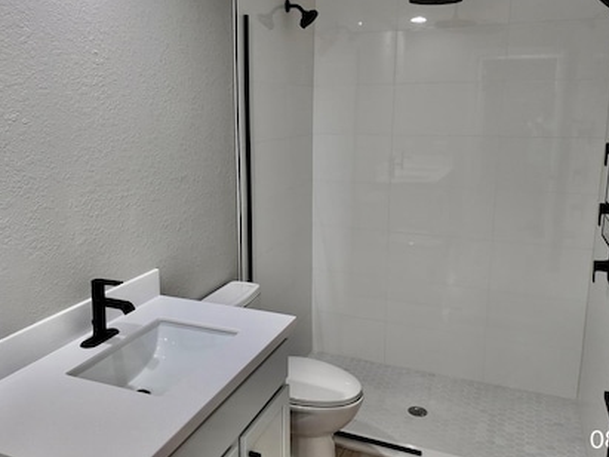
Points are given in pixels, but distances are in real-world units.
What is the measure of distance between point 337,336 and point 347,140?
121 centimetres

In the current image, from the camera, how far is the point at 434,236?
3.13m

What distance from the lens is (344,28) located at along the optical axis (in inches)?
121

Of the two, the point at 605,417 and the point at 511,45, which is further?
the point at 511,45

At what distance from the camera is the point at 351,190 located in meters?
3.25

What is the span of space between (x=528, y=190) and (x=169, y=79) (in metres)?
1.94

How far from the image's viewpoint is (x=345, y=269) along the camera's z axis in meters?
3.37

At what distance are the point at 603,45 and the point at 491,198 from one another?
874 millimetres

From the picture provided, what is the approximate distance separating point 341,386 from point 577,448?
1.23 metres

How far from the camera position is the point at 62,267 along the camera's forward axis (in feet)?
4.85

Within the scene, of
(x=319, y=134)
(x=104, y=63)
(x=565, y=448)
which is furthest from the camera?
(x=319, y=134)

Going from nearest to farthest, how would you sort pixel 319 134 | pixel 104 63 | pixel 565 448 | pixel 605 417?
pixel 104 63
pixel 605 417
pixel 565 448
pixel 319 134

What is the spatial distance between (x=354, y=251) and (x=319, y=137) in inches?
27.9

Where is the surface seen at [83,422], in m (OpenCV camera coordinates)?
(-0.45, 0.39, 1.10)

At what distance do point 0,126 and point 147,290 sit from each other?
2.42 ft

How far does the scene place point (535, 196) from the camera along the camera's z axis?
290 cm

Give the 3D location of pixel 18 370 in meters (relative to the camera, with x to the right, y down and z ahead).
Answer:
(-0.70, 0.35, 1.33)

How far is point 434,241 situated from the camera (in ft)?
10.3

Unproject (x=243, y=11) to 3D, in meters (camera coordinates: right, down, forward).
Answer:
(-0.26, -0.93, 2.34)

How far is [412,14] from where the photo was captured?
292cm

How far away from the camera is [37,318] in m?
1.41

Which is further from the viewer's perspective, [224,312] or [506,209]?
[506,209]

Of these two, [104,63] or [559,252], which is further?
[559,252]
